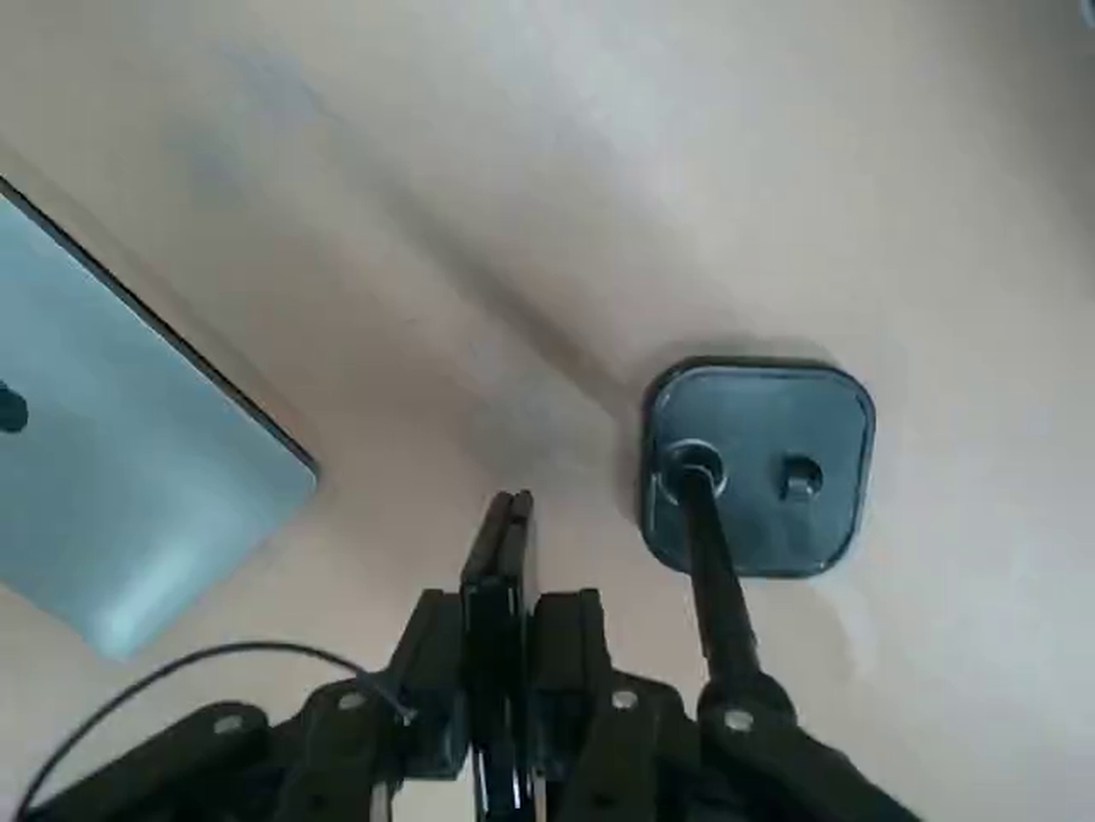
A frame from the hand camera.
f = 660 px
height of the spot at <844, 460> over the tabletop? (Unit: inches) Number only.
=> 0.7
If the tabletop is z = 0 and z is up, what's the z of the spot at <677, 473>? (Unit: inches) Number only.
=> 0.8
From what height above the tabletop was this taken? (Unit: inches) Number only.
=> 13.7
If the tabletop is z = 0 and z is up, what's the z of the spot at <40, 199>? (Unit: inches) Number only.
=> 0.0
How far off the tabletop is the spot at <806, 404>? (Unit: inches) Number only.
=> 0.7
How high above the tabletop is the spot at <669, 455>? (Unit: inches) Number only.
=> 0.7
